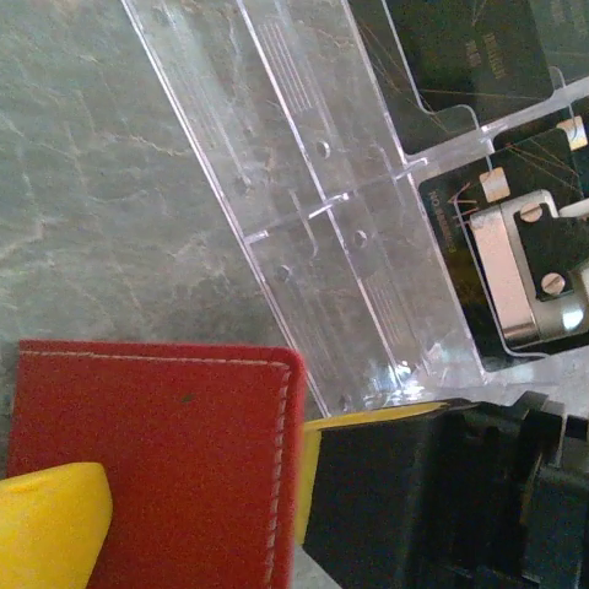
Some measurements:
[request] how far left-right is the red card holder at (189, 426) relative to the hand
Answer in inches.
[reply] 1.2 in left
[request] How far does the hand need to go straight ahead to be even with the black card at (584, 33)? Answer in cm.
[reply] 12.0 cm
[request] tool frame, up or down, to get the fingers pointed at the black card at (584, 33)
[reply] up
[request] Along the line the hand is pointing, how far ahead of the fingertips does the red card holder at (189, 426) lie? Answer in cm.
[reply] 0.6 cm
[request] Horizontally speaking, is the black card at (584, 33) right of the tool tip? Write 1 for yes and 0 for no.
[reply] 1
